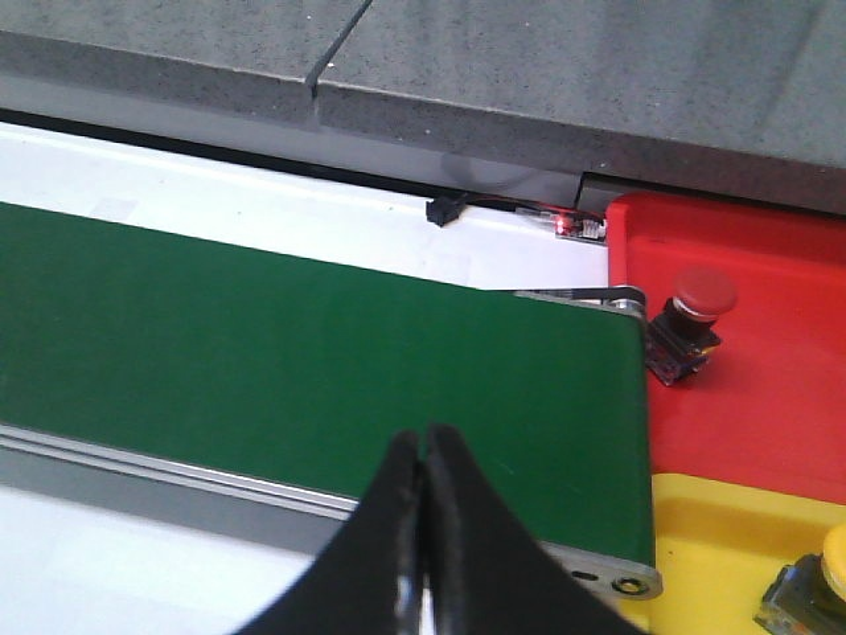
Test: the red button at <706, 290> width greater than 3 inches? (Y/N)
=> N.
Find the distance between the yellow button at <836, 539> and the camera. Tell me briefly.
=> Looks like 11.4 inches.
Please report the distance between the lens and the red button at <706, 290>. Answer in a sentence.
=> The depth is 15.4 inches.
Camera-to-yellow tray at <727, 536> range? Answer in a sentence.
=> The depth is 14.0 inches.
